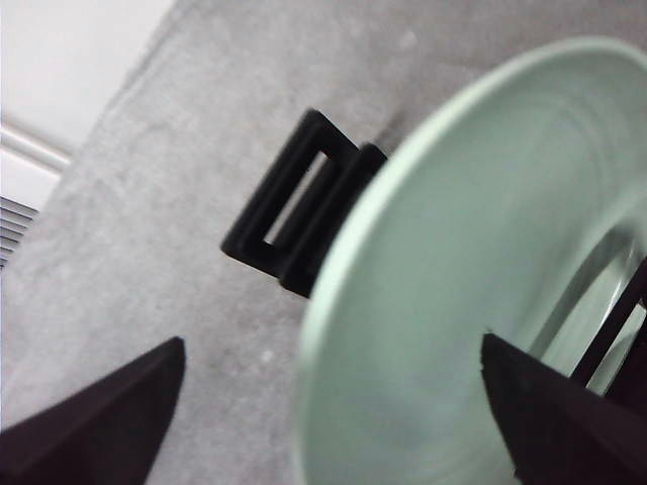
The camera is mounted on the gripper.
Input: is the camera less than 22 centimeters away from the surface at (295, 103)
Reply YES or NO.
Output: NO
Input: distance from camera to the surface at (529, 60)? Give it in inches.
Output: 4.6 inches
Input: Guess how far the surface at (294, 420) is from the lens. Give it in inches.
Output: 4.7 inches
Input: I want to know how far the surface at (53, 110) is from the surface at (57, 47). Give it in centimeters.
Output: 15.8 centimeters
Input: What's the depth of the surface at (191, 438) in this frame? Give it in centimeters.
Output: 37.2 centimeters
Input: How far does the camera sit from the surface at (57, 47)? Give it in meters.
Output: 1.143 meters
